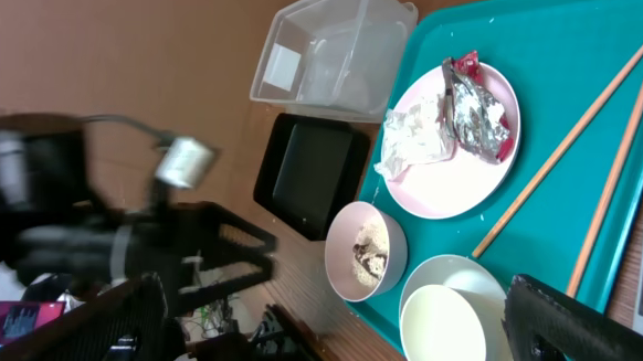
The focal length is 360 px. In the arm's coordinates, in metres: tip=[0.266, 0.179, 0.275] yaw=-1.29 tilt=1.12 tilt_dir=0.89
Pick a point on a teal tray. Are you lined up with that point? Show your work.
Teal tray: at (559, 34)
Spot straight below the gripper: (625, 307)
Offset right in the image: about 0.011 m, ignoring height (the point only appears left of the landing spot because of the viewpoint)
Offset up in the image: about 0.248 m
Image right, in the arm's axes = (cos(yaw), sin(yaw)) = (cos(-1.29), sin(-1.29)) = (0.277, -0.961)
Image up, in the arm's axes = (-sin(yaw), cos(yaw)) = (0.961, 0.277)
Move = offset right * image right + offset up * image up = 0.011 * (0.277, -0.961) + 0.248 * (0.961, 0.277) = (0.241, 0.058) m
New position = tip + move = (0.266, 0.179) + (0.241, 0.058) = (0.507, 0.237) m
Length of the move = sqrt(0.241^2 + 0.058^2) = 0.248 m
Lined up (within 0.02 m)? 0.248 >= 0.02, so no
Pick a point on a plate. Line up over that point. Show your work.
Plate: at (439, 189)
Spot straight below the gripper: (625, 307)
Offset right in the image: about -0.145 m
Offset up in the image: about 0.127 m
Image right, in the arm's axes = (cos(yaw), sin(yaw)) = (cos(-1.29), sin(-1.29)) = (0.277, -0.961)
Image up, in the arm's axes = (-sin(yaw), cos(yaw)) = (0.961, 0.277)
Move = offset right * image right + offset up * image up = -0.145 * (0.277, -0.961) + 0.127 * (0.961, 0.277) = (0.082, 0.175) m
New position = tip + move = (0.266, 0.179) + (0.082, 0.175) = (0.348, 0.354) m
Length of the move = sqrt(0.082^2 + 0.175^2) = 0.193 m
Lined up before moving (within 0.02 m)? 0.193 >= 0.02, so no
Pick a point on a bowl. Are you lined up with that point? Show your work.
Bowl: at (360, 213)
Spot straight below the gripper: (625, 307)
Offset right in the image: about -0.257 m
Offset up in the image: about 0.118 m
Image right, in the arm's axes = (cos(yaw), sin(yaw)) = (cos(-1.29), sin(-1.29)) = (0.277, -0.961)
Image up, in the arm's axes = (-sin(yaw), cos(yaw)) = (0.961, 0.277)
Move = offset right * image right + offset up * image up = -0.257 * (0.277, -0.961) + 0.118 * (0.961, 0.277) = (0.042, 0.280) m
New position = tip + move = (0.266, 0.179) + (0.042, 0.280) = (0.308, 0.459) m
Length of the move = sqrt(0.042^2 + 0.280^2) = 0.283 m
Lined up (within 0.02 m)? 0.283 >= 0.02, so no
